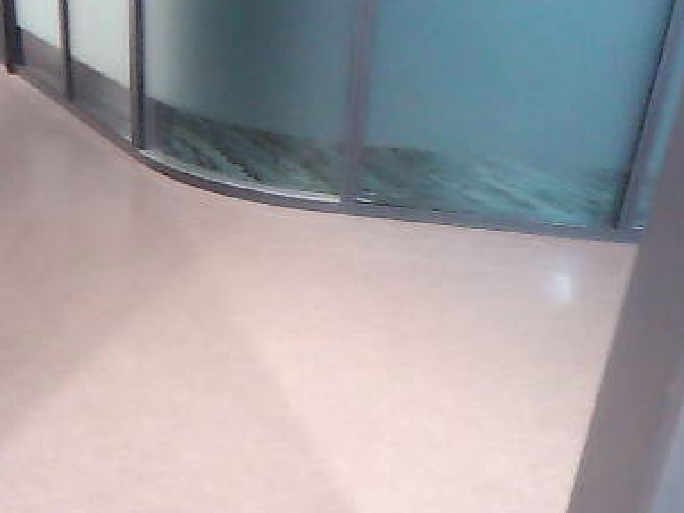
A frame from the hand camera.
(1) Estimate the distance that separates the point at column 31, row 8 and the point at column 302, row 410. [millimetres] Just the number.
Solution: 2707
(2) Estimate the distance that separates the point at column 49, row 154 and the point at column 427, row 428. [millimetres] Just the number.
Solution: 1968
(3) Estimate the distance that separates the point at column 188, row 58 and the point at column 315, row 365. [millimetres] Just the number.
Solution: 1393
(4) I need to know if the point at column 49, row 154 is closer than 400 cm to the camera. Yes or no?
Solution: yes
